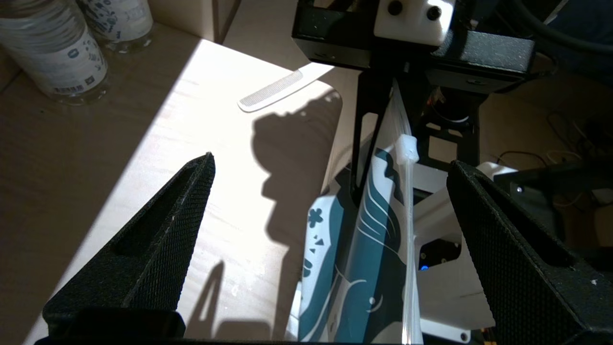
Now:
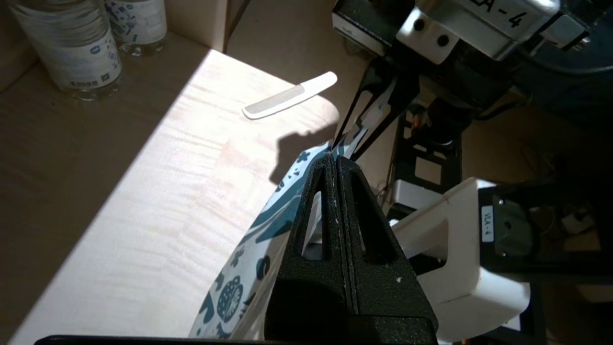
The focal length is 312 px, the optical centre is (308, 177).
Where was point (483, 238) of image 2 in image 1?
hidden
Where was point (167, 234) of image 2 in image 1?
hidden
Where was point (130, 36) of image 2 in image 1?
[114, 33]
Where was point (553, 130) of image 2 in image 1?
[583, 93]
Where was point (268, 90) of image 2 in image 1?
[265, 79]
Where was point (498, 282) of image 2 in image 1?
hidden
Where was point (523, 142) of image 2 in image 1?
[549, 109]
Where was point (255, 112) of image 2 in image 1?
[250, 104]
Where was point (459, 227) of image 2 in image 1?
hidden
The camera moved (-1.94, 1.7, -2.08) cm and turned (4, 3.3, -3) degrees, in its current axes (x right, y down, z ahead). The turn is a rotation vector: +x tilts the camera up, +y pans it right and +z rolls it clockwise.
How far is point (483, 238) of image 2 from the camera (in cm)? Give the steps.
In image 1: hidden, so can't triangulate
Depth ≈ 31.2 cm
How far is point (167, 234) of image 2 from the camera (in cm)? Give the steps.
In image 1: hidden, so can't triangulate
Depth ≈ 31.2 cm
